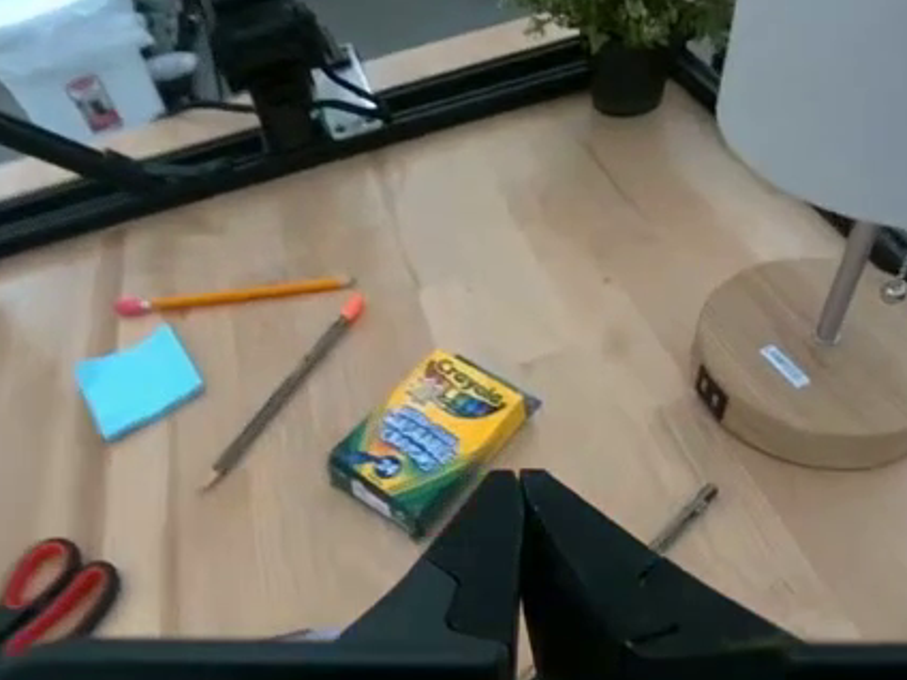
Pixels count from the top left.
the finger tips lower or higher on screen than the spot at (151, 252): lower
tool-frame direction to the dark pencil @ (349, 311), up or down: down
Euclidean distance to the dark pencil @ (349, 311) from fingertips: 41.3 centimetres
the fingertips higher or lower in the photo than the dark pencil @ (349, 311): lower
